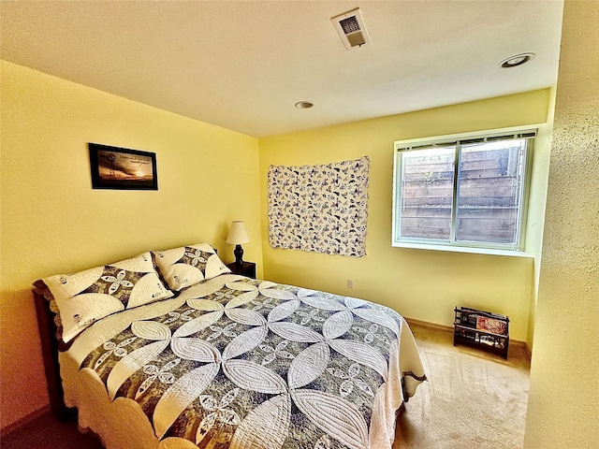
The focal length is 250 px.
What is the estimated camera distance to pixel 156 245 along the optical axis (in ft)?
8.07

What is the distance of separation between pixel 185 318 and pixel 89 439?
88 cm

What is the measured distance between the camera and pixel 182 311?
1.79m

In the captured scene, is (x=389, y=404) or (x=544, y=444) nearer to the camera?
(x=544, y=444)

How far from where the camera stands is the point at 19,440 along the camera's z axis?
155 cm

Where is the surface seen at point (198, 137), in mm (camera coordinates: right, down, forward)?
(-1128, -971, 2799)

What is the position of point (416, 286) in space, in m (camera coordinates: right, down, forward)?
(1.31, 0.69, 2.77)

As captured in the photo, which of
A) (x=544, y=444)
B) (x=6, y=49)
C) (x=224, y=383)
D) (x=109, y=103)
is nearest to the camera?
(x=544, y=444)

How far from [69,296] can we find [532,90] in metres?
3.81

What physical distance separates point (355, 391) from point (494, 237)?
7.61 feet

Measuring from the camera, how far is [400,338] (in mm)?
1648

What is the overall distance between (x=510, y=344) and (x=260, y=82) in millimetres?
3244

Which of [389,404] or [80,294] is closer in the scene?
[389,404]

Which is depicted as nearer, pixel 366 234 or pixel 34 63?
pixel 34 63

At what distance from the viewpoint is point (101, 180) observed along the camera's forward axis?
2.03 m

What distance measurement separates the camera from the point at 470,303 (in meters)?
2.53

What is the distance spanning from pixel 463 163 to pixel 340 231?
1495mm

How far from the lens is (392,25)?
4.25ft

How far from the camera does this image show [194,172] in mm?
2775

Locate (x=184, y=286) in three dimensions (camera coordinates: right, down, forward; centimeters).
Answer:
(-100, 54, 217)

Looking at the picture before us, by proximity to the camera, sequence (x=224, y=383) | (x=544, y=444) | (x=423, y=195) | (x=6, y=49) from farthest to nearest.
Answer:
(x=423, y=195)
(x=6, y=49)
(x=224, y=383)
(x=544, y=444)

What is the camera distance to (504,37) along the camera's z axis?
140 centimetres

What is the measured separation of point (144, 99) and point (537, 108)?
340 centimetres
